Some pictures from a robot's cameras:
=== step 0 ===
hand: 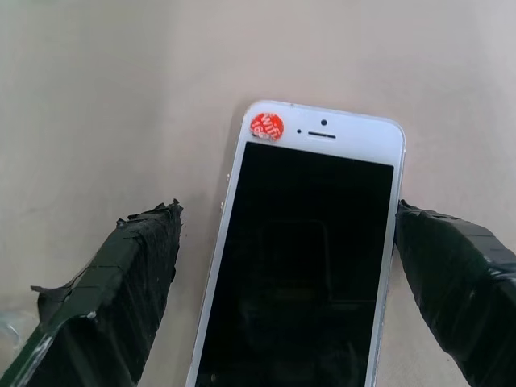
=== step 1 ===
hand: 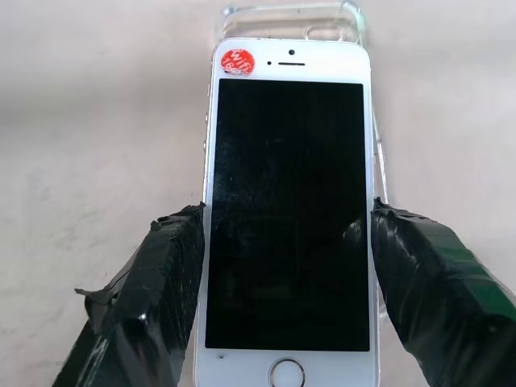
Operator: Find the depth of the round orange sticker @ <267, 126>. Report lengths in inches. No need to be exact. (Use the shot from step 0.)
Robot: It's 4 inches away.
